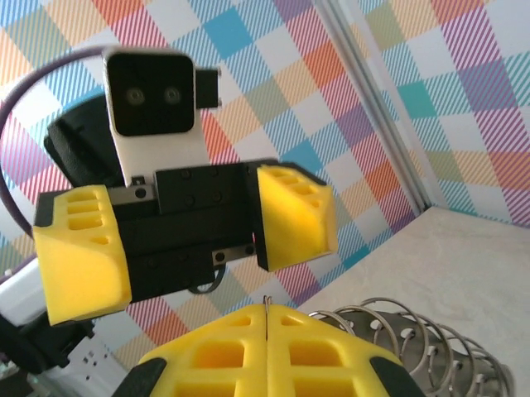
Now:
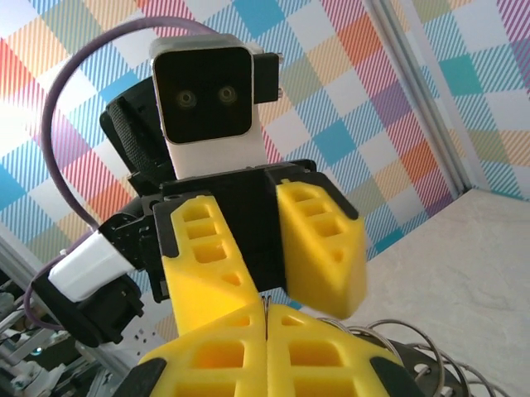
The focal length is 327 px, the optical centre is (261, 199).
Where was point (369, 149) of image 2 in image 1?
[335, 168]
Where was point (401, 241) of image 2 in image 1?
[367, 257]
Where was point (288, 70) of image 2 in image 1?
[256, 91]
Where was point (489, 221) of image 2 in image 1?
[447, 236]
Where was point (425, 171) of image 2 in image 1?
[388, 190]
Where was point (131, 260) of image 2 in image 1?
hidden
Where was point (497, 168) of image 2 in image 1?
[453, 186]
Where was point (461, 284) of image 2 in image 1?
[424, 297]
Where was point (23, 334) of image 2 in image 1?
out of view
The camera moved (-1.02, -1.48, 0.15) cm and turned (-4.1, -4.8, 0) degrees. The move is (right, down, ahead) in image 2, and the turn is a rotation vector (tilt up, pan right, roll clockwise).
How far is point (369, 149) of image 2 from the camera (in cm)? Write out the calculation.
Match in image 1: (335, 168)
Lens distortion: small
Corrected for the turn = (335, 168) rotated by (4.1, 4.8, 0) degrees = (365, 143)
Shift in y = 143 - 149 = -6 px, too small to triangulate
Estimated depth ≈ 83.2 cm
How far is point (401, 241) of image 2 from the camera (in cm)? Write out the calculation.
Match in image 1: (367, 257)
Lens distortion: small
Corrected for the turn = (367, 257) rotated by (4.1, 4.8, 0) degrees = (397, 235)
Shift in y = 235 - 241 = -6 px, too small to triangulate
Estimated depth ≈ 82.2 cm
